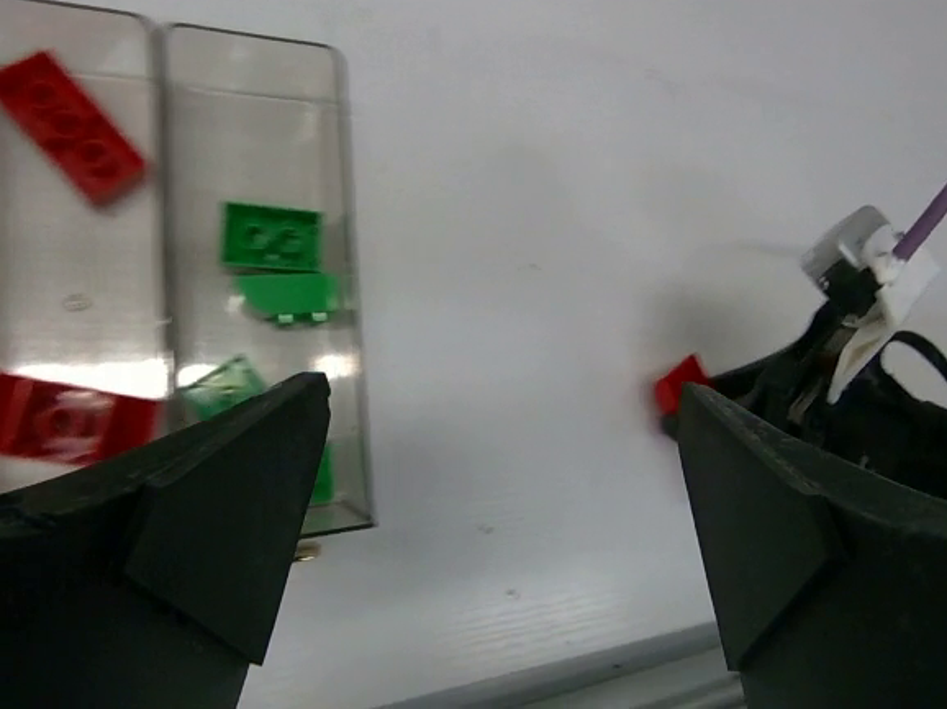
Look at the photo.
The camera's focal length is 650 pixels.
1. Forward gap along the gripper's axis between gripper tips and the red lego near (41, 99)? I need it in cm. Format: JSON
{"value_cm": 17.1}
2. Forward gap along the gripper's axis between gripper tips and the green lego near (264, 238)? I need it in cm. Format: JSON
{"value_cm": 14.8}
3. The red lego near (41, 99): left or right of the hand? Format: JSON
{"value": "left"}
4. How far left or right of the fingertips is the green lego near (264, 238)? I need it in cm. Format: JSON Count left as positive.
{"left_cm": 12.3}
